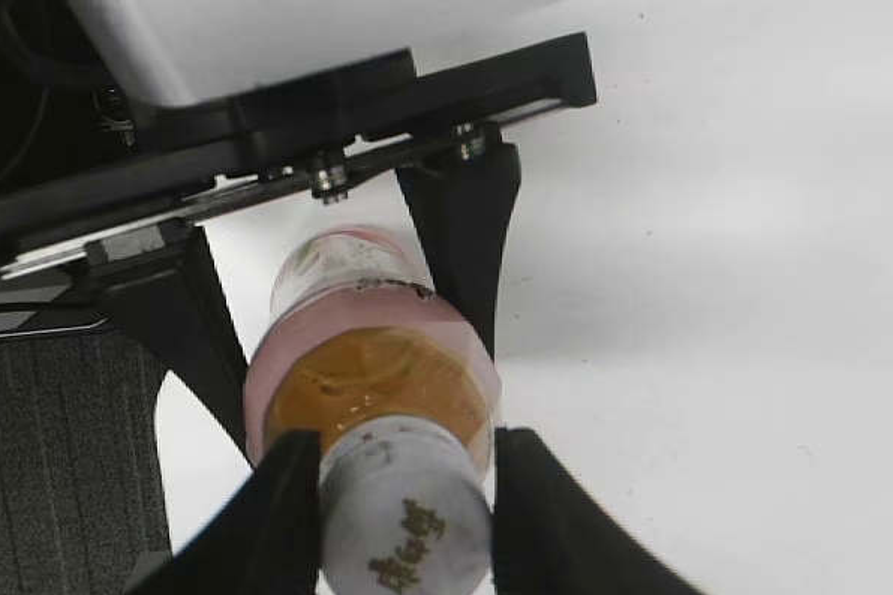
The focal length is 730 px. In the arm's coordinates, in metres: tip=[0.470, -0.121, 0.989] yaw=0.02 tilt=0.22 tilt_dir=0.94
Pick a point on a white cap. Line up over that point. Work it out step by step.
White cap: at (403, 540)
Where the gripper would land: (410, 485)
Error right in the picture ≈ -0.002 m
Error up in the picture ≈ -0.006 m
Picture right, in the arm's axes = (cos(yaw), sin(yaw)) = (cos(0.02), sin(0.02)) = (1.000, 0.020)
Picture up, in the arm's axes = (-sin(yaw), cos(yaw)) = (-0.020, 1.000)
Move = error right * picture right + error up * picture up = -0.002 * (1.000, 0.020) + (-0.006) * (-0.020, 1.000) = (-0.002, -0.006) m
New position = tip + move = (0.470, -0.121) + (-0.002, -0.006) = (0.468, -0.127) m
Length of the move = sqrt((-0.002)^2 + (-0.006)^2) = 0.006 m
Already lined up (within 0.02 m)? 0.006 < 0.02, so yes
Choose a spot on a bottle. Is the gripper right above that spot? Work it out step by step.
Bottle: at (369, 360)
Where the gripper would land: (410, 485)
Error right in the picture ≈ -0.003 m
Error up in the picture ≈ 0.011 m
Picture right, in the arm's axes = (cos(yaw), sin(yaw)) = (cos(0.02), sin(0.02)) = (1.000, 0.020)
Picture up, in the arm's axes = (-sin(yaw), cos(yaw)) = (-0.020, 1.000)
Move = error right * picture right + error up * picture up = -0.003 * (1.000, 0.020) + 0.011 * (-0.020, 1.000) = (-0.003, 0.011) m
New position = tip + move = (0.470, -0.121) + (-0.003, 0.011) = (0.467, -0.110) m
Length of the move = sqrt((-0.003)^2 + 0.011^2) = 0.011 m
Lined up (within 0.02 m)? 0.011 < 0.02, so yes
